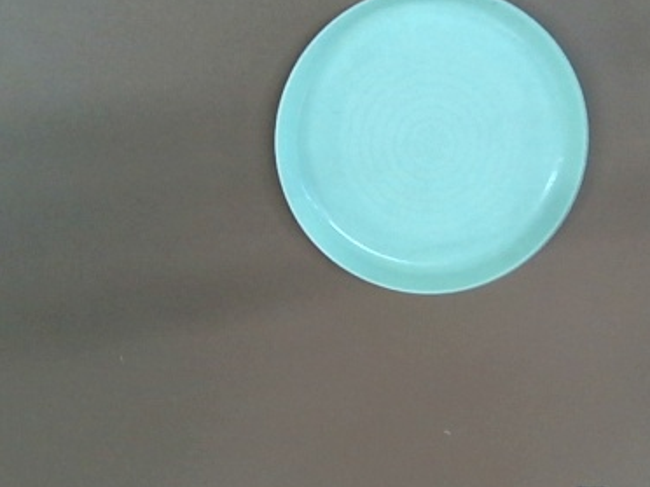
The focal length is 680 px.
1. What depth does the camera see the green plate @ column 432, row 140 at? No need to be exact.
41 centimeters
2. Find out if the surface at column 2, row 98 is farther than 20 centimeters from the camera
yep
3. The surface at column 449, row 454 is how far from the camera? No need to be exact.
48 centimeters
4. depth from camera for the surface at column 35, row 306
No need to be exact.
46 centimeters
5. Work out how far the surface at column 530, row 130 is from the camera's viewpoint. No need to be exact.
40 centimeters
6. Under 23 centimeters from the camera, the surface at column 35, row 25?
nope
